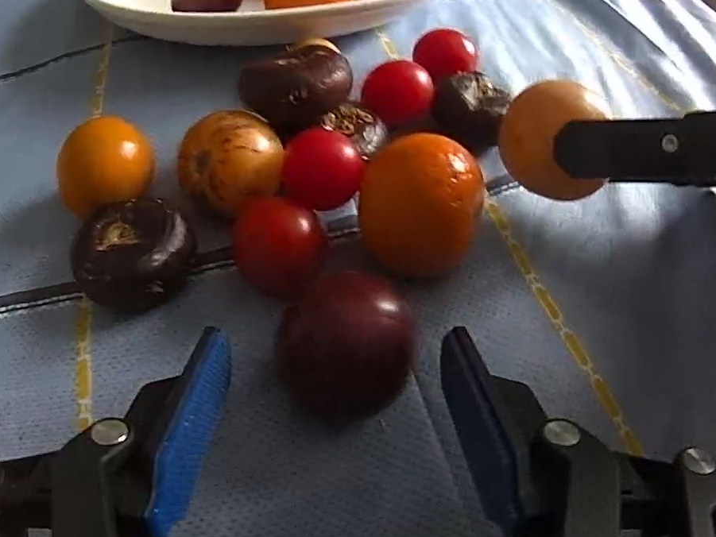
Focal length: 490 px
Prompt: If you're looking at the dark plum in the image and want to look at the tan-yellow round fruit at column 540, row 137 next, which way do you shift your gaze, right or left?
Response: Right.

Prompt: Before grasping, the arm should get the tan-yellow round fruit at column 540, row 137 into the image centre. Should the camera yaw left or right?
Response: Right.

